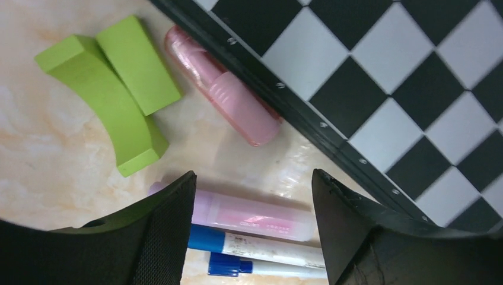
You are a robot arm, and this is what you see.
<question>Relative to the hand, does the pink pen @ (235, 101) fall on the left or right?</question>
<answer>left</answer>
<question>From the tips of the fingers, how far forward along the approach axis is the pink pen @ (235, 101), in meters? A rough figure will do. Digits only.</question>
<answer>0.04</answer>
